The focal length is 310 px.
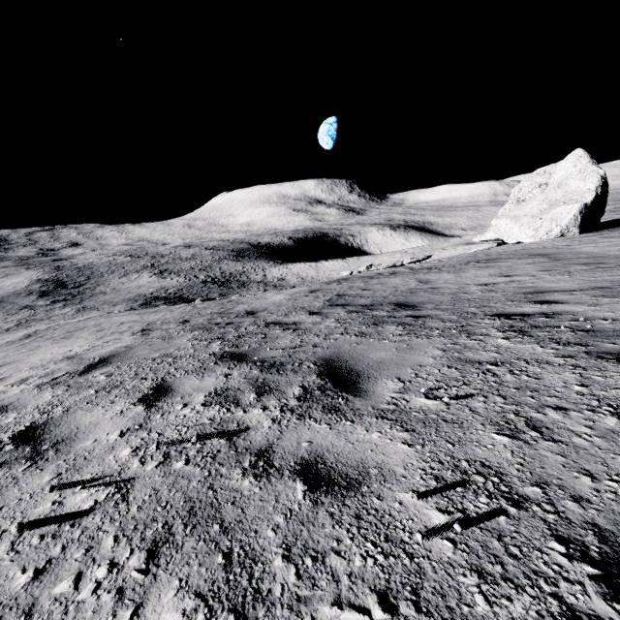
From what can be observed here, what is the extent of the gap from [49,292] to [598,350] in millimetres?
71967

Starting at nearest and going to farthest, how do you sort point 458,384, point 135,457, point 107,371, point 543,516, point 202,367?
point 543,516 → point 135,457 → point 458,384 → point 202,367 → point 107,371

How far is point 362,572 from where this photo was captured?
45.9 inches

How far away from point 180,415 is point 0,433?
183cm

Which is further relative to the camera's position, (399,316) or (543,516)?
(399,316)

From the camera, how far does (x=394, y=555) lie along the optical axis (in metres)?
1.21

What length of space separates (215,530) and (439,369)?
7.21ft

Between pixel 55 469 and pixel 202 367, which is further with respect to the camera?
pixel 202 367

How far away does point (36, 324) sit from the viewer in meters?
31.5

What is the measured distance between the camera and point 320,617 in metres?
1.04

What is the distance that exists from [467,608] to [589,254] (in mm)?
13363

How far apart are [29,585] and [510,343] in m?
3.95

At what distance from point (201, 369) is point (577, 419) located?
3613 millimetres

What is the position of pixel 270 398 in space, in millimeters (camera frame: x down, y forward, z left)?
(792, 2770, 351)

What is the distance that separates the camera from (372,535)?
4.30 ft

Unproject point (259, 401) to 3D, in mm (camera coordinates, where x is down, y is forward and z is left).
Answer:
(811, 2746, 451)

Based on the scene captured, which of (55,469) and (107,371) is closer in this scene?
(55,469)

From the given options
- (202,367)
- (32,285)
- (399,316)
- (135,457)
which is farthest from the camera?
(32,285)

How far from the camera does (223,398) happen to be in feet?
9.59

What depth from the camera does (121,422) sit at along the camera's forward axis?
8.98 ft

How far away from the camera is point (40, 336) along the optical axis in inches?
499

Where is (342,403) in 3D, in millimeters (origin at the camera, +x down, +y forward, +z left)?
(749, 2482, -260)

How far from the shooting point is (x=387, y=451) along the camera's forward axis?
1.82 meters
